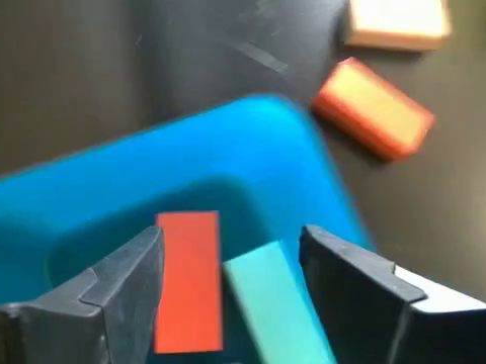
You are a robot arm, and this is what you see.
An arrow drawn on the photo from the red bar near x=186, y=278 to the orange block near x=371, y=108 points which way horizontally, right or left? right
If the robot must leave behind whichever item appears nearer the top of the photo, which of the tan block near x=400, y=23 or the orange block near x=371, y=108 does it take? the orange block
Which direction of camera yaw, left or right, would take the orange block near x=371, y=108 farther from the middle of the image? left
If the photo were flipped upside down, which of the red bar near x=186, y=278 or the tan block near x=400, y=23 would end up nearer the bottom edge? the tan block
